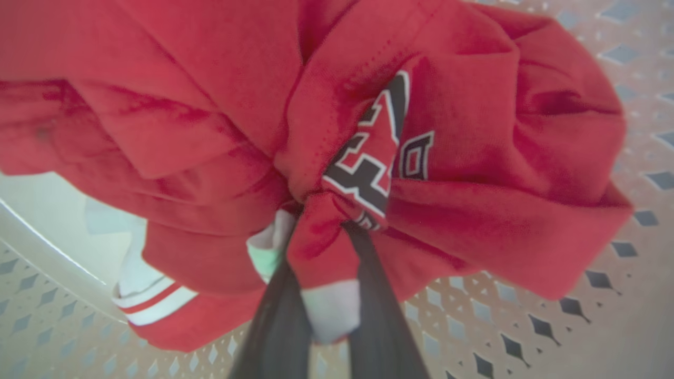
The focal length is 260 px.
From where the camera is, is the point at column 61, row 311 the more distant one compared to the point at column 101, row 297? Answer: Nope.
I'd like the distance from the camera to the point at column 74, row 222. Tell me briefly. Answer: 14.8 cm or so.
Please tell me the depth of the point at column 61, row 236 as seen from the camera. Tell me briefly. Answer: Roughly 14.5 cm from the viewpoint.
Report the depth value at the point at column 87, row 273. Answer in a sentence. Answer: It's roughly 15.4 cm from the lens.
Say whether the point at column 80, row 255 is located less than 8 cm from the camera that shot this. Answer: Nope.
Are the camera and the point at column 124, row 346 less than 9.7 cm apart? Answer: Nope.
